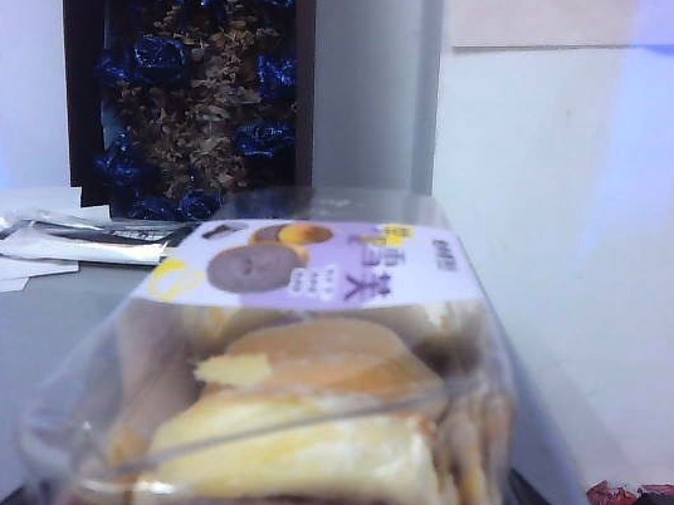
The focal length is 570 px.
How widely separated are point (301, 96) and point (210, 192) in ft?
0.411

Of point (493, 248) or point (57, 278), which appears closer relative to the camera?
point (57, 278)

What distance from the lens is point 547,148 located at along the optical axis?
18.31 inches

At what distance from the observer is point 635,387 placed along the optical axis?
52.7 centimetres

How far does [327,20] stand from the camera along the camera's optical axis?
2.034 feet

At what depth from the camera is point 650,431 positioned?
1.770 feet

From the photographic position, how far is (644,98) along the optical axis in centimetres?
45.0

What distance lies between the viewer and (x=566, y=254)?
492 millimetres

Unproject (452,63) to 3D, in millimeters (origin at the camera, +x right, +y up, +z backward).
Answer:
(90, 148, -448)

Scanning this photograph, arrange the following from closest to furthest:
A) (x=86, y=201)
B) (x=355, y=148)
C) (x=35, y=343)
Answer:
(x=35, y=343)
(x=86, y=201)
(x=355, y=148)

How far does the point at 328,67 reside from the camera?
634mm

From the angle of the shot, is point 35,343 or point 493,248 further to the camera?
point 493,248

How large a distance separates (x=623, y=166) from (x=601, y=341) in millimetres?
156

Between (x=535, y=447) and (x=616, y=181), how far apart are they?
1.227ft

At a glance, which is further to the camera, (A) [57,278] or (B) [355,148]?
(B) [355,148]

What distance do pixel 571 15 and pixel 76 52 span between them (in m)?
0.418

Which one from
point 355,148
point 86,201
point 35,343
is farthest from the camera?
point 355,148

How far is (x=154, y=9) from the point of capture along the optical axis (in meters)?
0.548

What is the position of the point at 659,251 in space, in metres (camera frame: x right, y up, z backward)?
(0.272, 0.001, -0.488)

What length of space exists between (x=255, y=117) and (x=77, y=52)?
16.7 cm

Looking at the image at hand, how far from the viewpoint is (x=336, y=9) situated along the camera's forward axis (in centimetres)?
61.6

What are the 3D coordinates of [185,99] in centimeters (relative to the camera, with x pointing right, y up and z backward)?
(-14.6, 14.7, -54.8)

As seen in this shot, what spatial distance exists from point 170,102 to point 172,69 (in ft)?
0.100
